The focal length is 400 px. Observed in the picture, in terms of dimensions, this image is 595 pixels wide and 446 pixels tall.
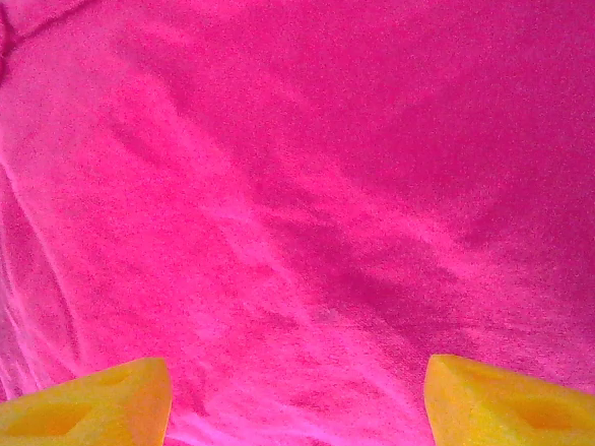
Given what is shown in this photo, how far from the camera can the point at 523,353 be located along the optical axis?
0.126 metres

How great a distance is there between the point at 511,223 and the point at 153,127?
17.2 centimetres

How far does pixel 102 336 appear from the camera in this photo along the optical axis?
0.243 meters

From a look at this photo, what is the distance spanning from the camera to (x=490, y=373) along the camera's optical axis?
0.079m

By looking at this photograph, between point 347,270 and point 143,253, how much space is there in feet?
0.426

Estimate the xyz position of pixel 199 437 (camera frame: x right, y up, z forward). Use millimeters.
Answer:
(-53, -115, 211)

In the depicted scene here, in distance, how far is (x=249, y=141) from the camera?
0.173m

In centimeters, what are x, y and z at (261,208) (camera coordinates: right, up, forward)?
(-1.6, 0.6, 17.4)

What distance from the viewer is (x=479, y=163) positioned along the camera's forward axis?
0.123 meters

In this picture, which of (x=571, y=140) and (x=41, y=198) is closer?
(x=571, y=140)

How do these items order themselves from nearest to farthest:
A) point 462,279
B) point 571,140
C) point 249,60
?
1. point 571,140
2. point 462,279
3. point 249,60

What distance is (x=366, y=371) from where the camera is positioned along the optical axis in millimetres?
153

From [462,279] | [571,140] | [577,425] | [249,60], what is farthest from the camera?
[249,60]

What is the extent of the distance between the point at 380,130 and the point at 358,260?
0.159ft

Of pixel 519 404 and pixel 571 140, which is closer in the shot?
pixel 519 404

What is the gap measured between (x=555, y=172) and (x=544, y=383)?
64mm

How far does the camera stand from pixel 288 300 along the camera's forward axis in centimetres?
17.2

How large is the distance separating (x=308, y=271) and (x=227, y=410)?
0.282 ft

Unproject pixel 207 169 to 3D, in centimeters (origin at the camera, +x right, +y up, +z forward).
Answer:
(-4.3, 2.6, 19.0)

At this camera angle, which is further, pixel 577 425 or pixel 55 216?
pixel 55 216

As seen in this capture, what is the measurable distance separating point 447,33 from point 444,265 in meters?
0.074

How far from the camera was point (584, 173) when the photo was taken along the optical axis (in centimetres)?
10.8

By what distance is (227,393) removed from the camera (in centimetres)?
19.1
